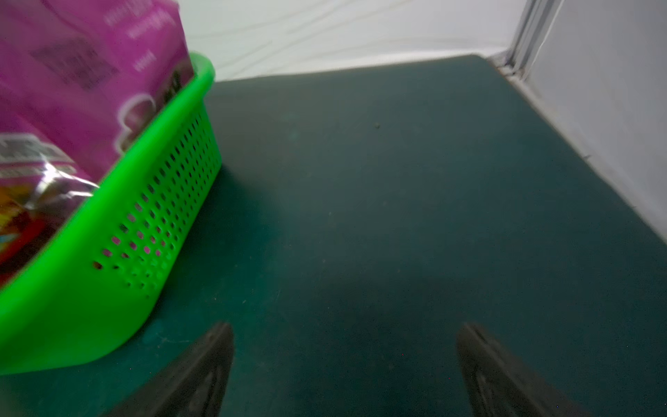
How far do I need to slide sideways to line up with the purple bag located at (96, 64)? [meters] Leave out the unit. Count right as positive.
-0.138
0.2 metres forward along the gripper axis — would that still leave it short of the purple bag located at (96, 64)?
no
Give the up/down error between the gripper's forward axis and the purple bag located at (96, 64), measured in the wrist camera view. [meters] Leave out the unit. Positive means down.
-0.095
